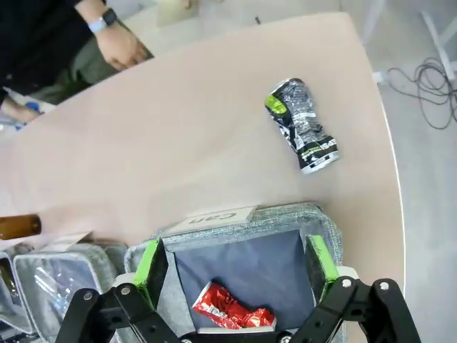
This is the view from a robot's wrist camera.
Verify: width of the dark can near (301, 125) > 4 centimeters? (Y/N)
Y

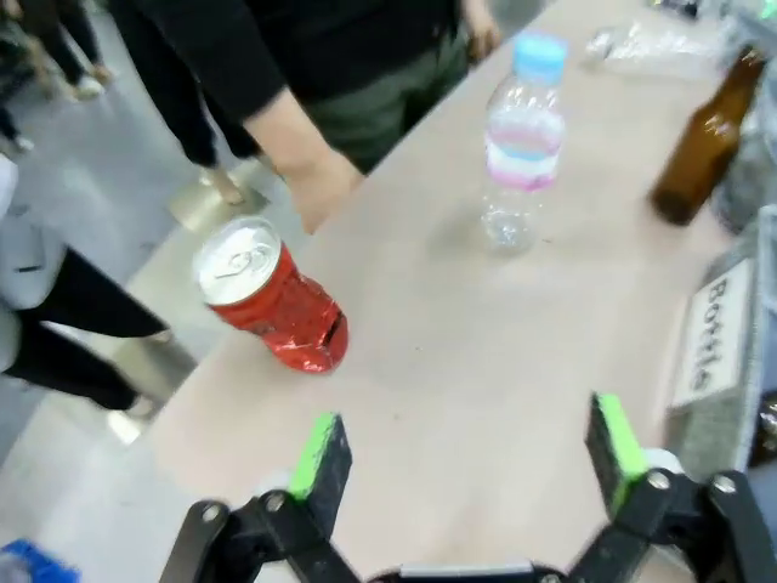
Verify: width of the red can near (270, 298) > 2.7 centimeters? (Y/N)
Y

